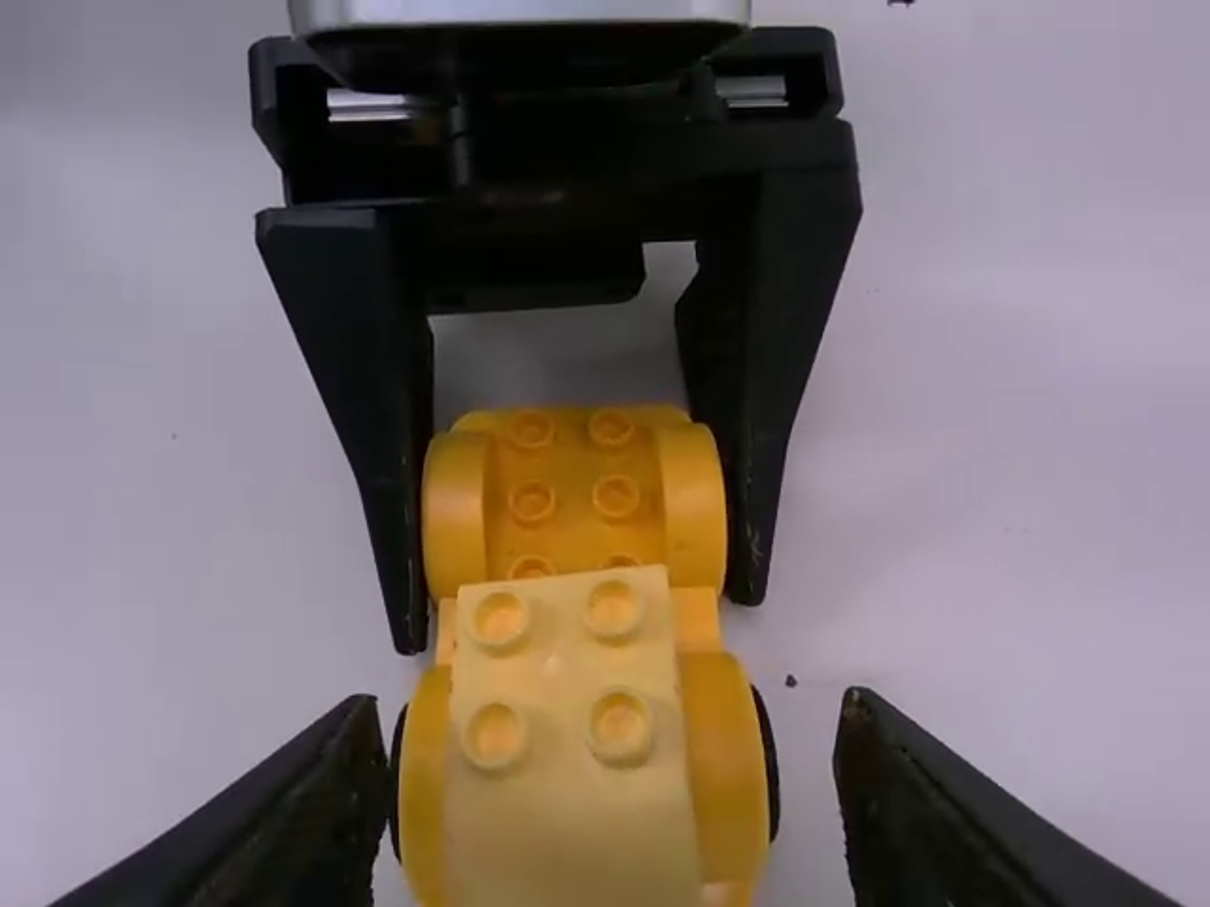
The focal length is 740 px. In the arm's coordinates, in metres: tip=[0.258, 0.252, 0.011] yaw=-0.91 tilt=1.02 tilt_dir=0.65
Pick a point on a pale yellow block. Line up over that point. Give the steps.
Pale yellow block: pixel (570, 811)
Spot straight below the gripper: (612, 744)
Gap right in the picture ≈ -0.006 m
Gap up in the picture ≈ -0.008 m
Picture right, in the arm's axes = (cos(yaw), sin(yaw)) = (cos(-0.91), sin(-0.91)) = (0.614, -0.790)
Picture up, in the arm's axes = (-sin(yaw), cos(yaw)) = (0.790, 0.614)
Move = gap right × picture right + gap up × picture up = -0.006 × (0.614, -0.790) + (-0.008) × (0.790, 0.614) = (-0.010, 0.000) m
New position = tip + move = (0.258, 0.252) + (-0.010, 0.000) = (0.248, 0.252) m
Distance to move = √((-0.010)² + 0.000²) = 0.010 m
Already lined up (within 0.02 m)? 0.010 < 0.02, so yes
